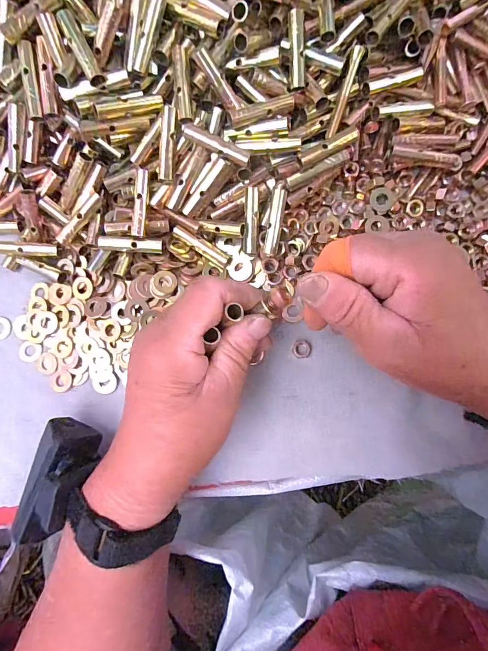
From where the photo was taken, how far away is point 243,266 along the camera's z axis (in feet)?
0.85

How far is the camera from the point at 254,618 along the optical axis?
0.933 ft

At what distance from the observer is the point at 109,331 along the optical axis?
255mm

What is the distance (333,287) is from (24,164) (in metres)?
0.23

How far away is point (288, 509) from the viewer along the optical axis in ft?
1.34

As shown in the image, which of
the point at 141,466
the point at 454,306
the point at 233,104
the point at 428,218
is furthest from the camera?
the point at 428,218

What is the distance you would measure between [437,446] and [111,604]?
0.718 ft

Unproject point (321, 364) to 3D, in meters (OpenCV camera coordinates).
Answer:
(0.054, 0.027, 0.252)

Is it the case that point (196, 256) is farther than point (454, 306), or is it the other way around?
point (196, 256)

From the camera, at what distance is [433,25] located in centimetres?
23.9

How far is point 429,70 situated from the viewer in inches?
10.09

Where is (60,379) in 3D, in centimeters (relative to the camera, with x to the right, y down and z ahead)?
(-13.1, 3.9, 26.0)

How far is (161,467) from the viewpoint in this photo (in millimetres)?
184

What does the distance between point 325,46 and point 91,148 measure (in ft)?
0.55

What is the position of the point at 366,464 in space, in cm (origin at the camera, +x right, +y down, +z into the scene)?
(8.1, 9.2, 24.1)

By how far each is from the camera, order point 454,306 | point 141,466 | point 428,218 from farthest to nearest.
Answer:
point 428,218
point 141,466
point 454,306

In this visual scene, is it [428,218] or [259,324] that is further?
[428,218]

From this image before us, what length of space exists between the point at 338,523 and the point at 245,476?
0.27 metres

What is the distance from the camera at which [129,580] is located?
202 millimetres

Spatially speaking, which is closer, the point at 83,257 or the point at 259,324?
the point at 259,324

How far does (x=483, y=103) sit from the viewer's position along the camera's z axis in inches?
10.18

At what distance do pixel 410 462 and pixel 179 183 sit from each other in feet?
0.78

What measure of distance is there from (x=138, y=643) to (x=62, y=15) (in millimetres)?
367
